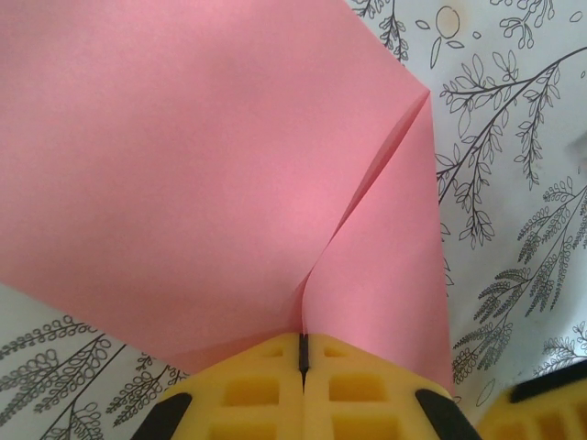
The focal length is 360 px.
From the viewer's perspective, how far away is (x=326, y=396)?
0.201 feet

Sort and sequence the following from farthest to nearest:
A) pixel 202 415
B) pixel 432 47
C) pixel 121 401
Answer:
pixel 432 47 > pixel 121 401 > pixel 202 415

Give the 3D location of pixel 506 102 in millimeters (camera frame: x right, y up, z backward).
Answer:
(69, 39, -116)

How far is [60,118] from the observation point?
0.230 feet

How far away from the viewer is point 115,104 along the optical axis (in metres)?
0.07

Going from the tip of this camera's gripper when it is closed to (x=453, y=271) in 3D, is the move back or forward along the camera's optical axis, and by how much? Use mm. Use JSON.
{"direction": "forward", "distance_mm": 20}

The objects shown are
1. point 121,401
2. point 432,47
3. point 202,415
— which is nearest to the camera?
point 202,415

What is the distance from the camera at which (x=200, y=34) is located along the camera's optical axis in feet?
0.26

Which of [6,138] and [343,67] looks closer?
[6,138]

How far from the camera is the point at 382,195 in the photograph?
101 millimetres

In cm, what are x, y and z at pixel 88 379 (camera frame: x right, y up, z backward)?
(-4.5, -3.4, -7.7)

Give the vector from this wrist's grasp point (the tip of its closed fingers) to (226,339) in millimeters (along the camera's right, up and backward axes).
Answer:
(-19, 5, 6)

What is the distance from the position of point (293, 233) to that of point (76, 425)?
6.4cm

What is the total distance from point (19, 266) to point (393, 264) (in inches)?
3.51

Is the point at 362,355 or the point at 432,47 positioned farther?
the point at 432,47

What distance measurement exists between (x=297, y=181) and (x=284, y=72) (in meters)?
0.03

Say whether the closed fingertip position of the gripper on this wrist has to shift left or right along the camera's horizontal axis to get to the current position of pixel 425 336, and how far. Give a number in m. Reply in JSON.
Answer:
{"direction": "right", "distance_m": 0.038}

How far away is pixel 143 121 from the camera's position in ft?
0.25

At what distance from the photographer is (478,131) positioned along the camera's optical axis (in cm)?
11.2

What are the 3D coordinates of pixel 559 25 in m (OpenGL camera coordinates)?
(0.090, 0.067, -0.121)

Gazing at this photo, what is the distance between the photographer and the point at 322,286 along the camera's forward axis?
0.315 feet

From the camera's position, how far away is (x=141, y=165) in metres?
0.08

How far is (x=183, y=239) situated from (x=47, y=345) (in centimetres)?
3.5

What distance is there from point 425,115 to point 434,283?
0.05 meters

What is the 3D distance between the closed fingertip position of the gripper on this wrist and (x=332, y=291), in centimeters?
1.7

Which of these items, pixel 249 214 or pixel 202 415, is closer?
pixel 202 415
